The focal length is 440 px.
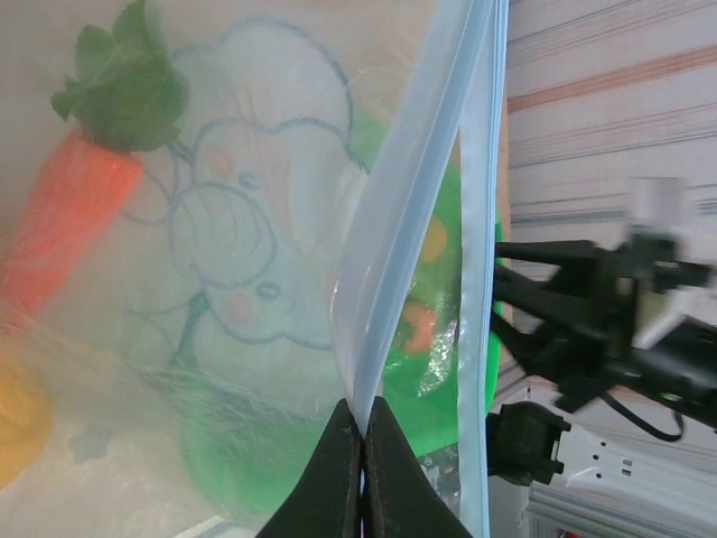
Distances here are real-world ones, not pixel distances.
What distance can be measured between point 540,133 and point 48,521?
85.7cm

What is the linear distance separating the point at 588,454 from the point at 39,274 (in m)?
0.528

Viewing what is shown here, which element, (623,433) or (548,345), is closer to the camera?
(548,345)

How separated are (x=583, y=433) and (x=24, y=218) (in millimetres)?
547

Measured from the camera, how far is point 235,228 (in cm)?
29.7

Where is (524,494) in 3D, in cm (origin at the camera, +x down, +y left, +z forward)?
(42.6, -31.9, 80.6)

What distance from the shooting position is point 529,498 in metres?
0.827

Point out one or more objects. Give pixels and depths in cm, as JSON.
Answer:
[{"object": "carrot", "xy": [67, 224], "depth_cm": 24.4}, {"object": "bag", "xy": [259, 224], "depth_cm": 30.3}]

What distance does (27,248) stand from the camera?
23.5 centimetres

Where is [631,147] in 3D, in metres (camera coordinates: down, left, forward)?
(-0.196, -0.458, 0.713)

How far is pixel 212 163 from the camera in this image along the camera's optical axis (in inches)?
11.55

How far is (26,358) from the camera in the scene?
0.799 ft

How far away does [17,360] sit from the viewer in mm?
241

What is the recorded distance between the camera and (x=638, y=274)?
215 millimetres

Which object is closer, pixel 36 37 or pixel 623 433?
pixel 36 37

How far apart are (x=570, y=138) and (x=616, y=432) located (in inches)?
20.47

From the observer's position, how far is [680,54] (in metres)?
0.665

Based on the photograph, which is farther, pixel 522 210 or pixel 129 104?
pixel 522 210
